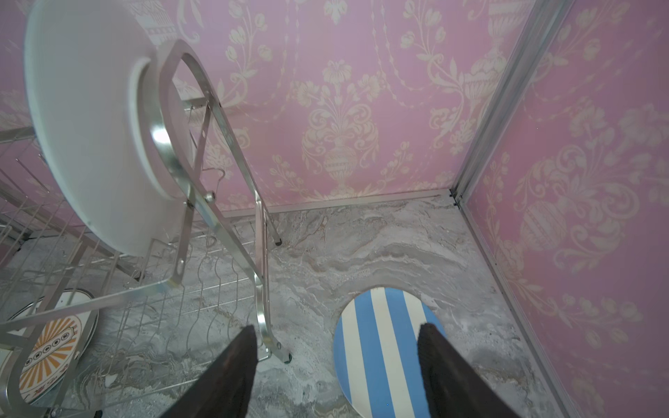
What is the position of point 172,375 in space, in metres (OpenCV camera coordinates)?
(-0.285, 0.279, 0.411)

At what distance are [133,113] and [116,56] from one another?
34 millimetres

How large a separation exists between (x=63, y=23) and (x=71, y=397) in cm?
56.4

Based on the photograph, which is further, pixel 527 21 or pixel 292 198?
pixel 292 198

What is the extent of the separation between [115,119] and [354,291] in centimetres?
44.1

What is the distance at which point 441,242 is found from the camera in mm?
547

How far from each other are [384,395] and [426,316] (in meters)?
0.145

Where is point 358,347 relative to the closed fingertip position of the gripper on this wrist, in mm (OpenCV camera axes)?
(41, 187, 324)

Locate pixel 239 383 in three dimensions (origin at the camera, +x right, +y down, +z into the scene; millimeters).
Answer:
(-34, 59, 83)

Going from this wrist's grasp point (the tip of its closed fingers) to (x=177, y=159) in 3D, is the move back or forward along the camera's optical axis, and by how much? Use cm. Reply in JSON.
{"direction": "forward", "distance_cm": 8.1}

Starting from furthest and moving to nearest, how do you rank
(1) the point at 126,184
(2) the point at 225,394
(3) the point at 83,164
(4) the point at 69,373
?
(4) the point at 69,373, (1) the point at 126,184, (3) the point at 83,164, (2) the point at 225,394

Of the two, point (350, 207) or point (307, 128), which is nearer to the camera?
point (307, 128)

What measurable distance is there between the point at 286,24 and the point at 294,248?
15.95 inches

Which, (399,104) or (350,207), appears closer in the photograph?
(399,104)

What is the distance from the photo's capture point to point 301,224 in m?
0.595

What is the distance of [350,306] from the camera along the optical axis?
1.515 ft

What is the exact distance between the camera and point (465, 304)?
1.505 feet

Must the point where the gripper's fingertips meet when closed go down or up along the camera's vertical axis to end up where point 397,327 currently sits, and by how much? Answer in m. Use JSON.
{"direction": "down", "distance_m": 0.162}

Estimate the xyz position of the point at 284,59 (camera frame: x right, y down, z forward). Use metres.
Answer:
(-0.084, -0.229, 0.394)

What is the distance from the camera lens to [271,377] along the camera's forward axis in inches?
15.89

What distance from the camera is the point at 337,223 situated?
0.592m

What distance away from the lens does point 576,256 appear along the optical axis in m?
0.373

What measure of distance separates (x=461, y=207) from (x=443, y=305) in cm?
26.7

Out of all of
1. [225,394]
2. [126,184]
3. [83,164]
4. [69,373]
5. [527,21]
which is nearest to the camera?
[225,394]

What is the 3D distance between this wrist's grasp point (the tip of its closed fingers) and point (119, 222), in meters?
0.164

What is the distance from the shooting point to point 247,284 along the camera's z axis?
19.93 inches

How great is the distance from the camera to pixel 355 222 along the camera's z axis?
592 millimetres
